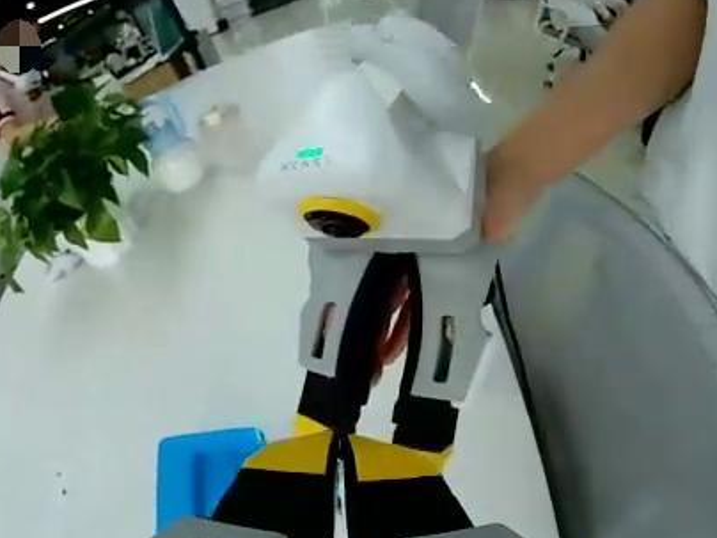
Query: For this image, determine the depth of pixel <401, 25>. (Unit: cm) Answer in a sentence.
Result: Measured from the camera, pixel <401, 25> is 9.8 cm away.
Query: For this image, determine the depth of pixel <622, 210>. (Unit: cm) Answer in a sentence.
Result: Measured from the camera, pixel <622, 210> is 24.2 cm away.
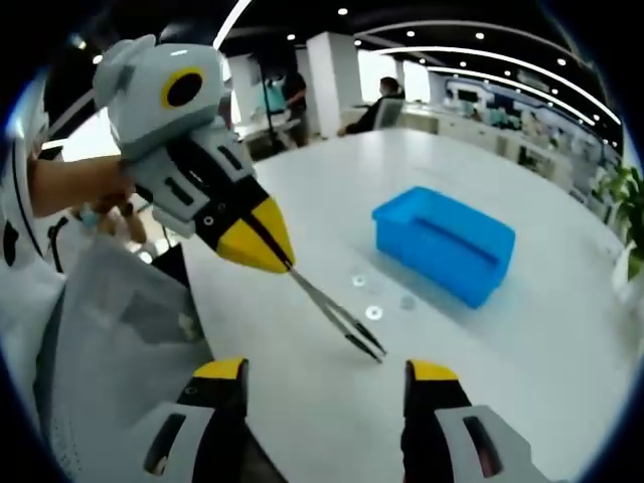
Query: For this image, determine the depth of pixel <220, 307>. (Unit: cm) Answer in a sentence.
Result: Measured from the camera, pixel <220, 307> is 23.5 cm away.
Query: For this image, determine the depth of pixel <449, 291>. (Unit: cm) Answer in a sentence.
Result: Measured from the camera, pixel <449, 291> is 21.0 cm away.
